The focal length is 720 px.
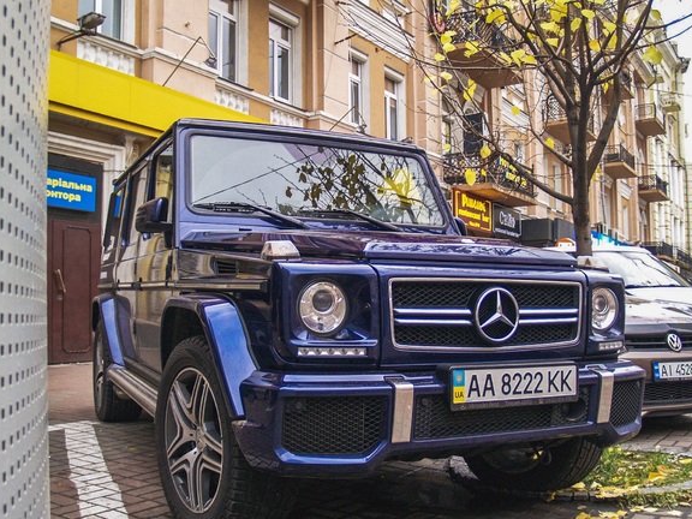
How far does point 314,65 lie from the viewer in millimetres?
14922

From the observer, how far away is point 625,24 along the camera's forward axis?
5.34 meters

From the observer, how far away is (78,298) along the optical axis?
34.7ft

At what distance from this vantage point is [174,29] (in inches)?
445

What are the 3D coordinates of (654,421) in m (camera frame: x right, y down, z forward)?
(2.81, 1.47, 6.59)

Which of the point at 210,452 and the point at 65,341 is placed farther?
the point at 65,341

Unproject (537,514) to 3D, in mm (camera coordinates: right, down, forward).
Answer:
(942, 1255, 3544)

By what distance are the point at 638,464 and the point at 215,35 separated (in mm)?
10749

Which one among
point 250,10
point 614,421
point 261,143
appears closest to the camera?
point 614,421

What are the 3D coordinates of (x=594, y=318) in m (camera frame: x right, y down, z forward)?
(1.18, 0.28, 3.42)

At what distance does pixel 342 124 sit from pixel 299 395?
13492 mm

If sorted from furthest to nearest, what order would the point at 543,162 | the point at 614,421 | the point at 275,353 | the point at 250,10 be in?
1. the point at 543,162
2. the point at 250,10
3. the point at 614,421
4. the point at 275,353

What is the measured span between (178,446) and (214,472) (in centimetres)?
33

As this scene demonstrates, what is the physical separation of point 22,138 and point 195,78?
36.1 ft

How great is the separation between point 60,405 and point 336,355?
5.28m

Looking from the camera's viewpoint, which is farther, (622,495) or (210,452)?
(622,495)

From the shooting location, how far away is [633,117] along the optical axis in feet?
116

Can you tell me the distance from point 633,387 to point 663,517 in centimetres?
72

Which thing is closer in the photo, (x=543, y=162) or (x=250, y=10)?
(x=250, y=10)

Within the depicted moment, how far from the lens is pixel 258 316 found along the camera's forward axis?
2734mm

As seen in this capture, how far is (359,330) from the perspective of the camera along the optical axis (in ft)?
8.90

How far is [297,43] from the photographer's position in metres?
14.9

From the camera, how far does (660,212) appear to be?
44.3m
